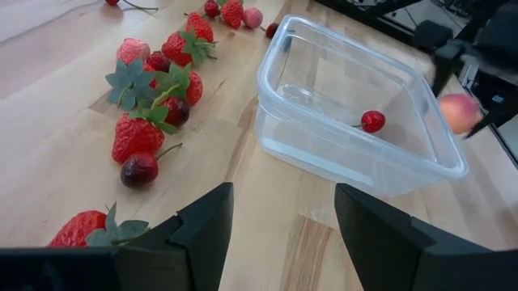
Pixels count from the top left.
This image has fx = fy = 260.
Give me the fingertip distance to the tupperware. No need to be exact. The distance separating the tupperware from the fingertips is 0.27 m.
